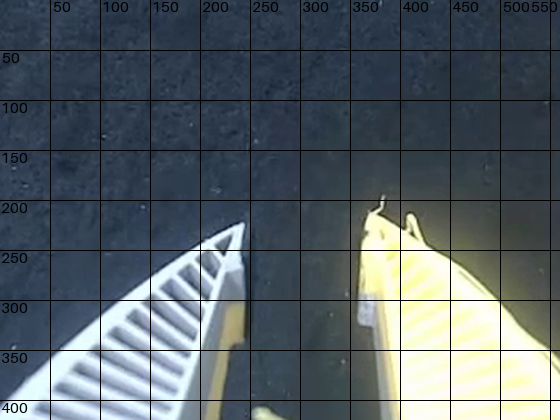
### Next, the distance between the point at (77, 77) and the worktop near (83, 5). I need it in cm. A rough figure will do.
3cm.

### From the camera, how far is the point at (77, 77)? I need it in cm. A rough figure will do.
22cm.

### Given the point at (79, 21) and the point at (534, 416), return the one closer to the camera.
The point at (534, 416).

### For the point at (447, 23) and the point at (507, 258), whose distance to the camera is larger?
The point at (447, 23).

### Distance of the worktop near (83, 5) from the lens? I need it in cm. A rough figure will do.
23cm.

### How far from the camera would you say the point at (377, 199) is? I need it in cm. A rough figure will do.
21cm.

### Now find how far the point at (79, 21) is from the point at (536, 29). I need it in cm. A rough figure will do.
15cm.

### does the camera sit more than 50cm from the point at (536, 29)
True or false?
False.

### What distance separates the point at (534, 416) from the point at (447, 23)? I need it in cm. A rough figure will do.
17cm.

